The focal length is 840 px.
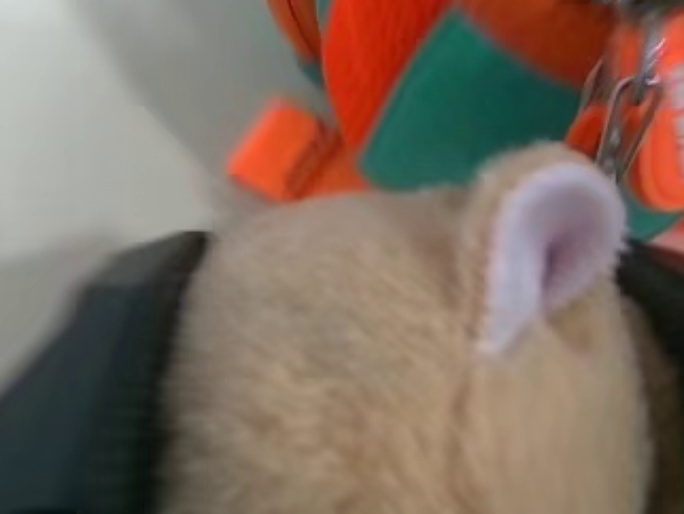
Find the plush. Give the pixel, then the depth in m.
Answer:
[415,442], 0.066 m

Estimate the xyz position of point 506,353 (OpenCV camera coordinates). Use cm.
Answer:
(1.3, 0.8, 6.8)

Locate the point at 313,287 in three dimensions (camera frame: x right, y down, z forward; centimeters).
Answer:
(-0.3, 0.3, 7.4)

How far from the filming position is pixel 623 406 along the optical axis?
72 mm

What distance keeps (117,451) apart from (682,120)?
0.059 m

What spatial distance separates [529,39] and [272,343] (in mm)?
47

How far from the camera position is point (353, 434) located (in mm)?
67

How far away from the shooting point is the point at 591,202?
71 millimetres

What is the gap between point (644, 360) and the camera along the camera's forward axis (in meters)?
0.079

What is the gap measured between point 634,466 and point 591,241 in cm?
1.9

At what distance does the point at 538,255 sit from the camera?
0.070m

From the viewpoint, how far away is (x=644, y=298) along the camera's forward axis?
82 millimetres

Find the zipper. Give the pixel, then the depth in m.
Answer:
(638,92), 0.081 m

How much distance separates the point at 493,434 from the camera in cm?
6.6

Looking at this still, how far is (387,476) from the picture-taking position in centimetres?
6.5
